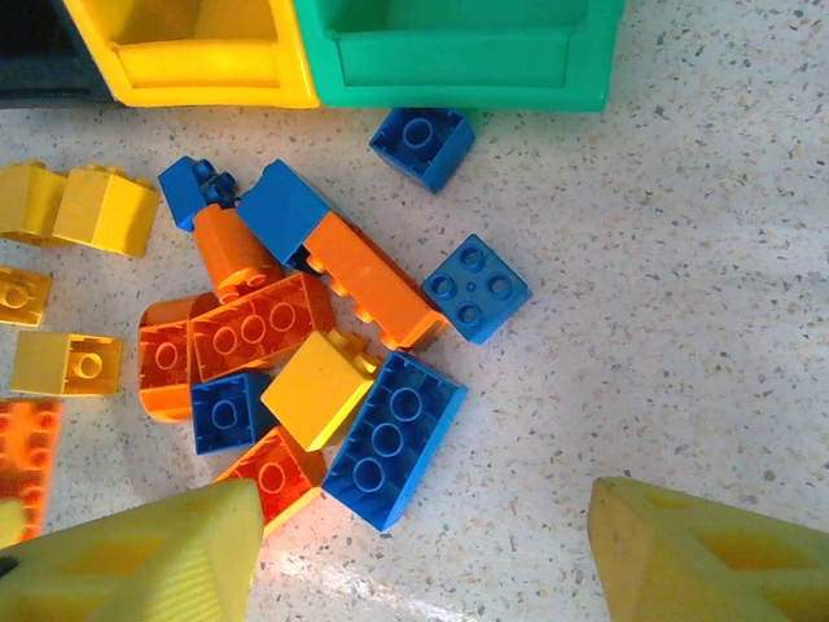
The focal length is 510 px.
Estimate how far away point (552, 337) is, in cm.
20.7
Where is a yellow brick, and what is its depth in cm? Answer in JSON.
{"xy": [315, 395], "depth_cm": 20.3}
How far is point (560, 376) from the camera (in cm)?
20.4
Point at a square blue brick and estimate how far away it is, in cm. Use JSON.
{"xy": [424, 141], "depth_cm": 22.1}
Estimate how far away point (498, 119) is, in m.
0.226
